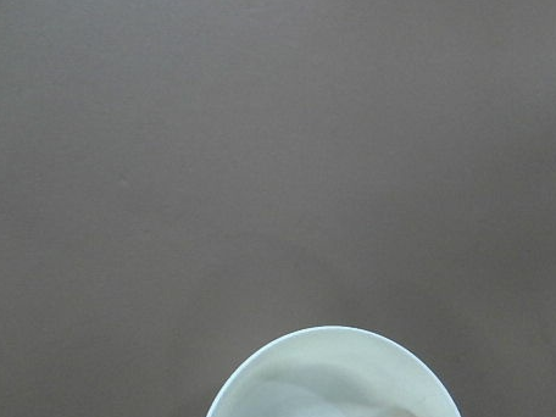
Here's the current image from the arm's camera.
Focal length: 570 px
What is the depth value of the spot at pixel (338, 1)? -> Approximately 356 millimeters.
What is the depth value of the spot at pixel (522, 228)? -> Approximately 344 millimeters.
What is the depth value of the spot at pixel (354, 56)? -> Approximately 347 millimeters.
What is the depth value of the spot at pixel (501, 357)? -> Approximately 316 millimeters.
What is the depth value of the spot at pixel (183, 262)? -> Approximately 282 millimeters.
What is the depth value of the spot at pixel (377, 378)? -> Approximately 272 millimeters.
